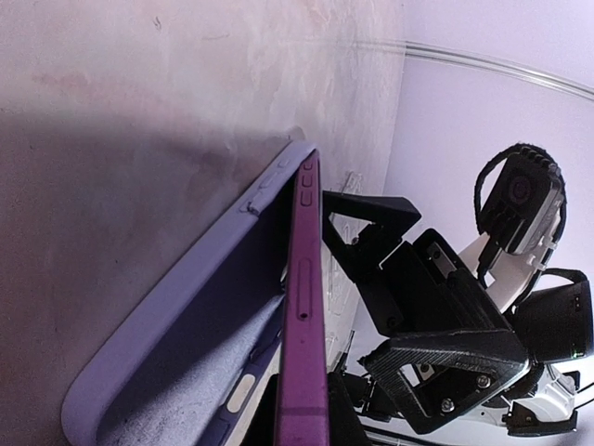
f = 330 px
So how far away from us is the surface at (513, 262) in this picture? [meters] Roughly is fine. 0.17 m
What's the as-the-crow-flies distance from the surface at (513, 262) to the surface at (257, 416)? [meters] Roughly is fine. 0.17 m
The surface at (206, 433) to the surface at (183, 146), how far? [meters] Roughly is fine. 0.11 m
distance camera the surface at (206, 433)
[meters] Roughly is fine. 0.11 m
